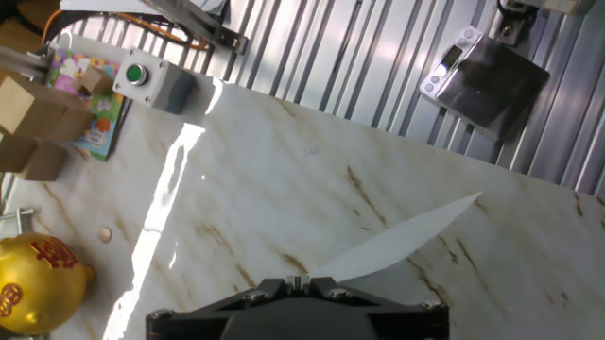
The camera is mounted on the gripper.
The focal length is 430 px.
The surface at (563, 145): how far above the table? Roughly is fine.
0 in
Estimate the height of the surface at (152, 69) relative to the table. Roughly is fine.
3 in
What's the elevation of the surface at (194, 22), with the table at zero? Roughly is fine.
3 in
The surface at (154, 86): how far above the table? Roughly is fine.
3 in
